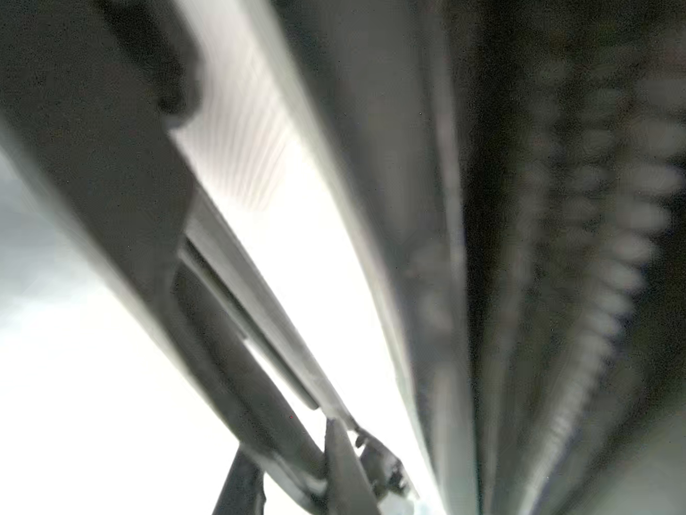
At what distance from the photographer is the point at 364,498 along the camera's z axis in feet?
0.229

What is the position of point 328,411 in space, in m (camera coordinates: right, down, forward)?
(-0.007, 0.059, 0.146)

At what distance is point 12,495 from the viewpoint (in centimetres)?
10.2

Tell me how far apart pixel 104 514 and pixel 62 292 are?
8.7 cm

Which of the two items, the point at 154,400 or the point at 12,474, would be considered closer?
the point at 12,474

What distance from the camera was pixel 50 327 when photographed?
0.102 metres

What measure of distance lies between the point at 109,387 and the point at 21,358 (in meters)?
0.031

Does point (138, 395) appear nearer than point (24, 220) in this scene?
No

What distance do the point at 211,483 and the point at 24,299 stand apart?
0.125m

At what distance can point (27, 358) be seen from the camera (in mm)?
98

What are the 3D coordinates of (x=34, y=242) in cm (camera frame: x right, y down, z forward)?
(-9.3, -0.4, 9.4)

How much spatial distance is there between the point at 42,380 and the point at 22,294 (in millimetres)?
28

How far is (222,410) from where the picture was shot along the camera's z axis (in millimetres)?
70

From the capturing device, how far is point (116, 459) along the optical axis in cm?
12.8

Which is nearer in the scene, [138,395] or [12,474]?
[12,474]

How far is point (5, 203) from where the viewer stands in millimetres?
86

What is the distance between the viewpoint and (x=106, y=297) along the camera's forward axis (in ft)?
0.372

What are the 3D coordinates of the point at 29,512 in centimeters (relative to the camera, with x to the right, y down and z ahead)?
(-10.5, 8.0, 10.7)

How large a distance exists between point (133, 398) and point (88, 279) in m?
0.049

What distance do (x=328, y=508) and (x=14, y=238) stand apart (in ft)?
0.352

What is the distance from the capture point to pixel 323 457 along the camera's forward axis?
87 millimetres
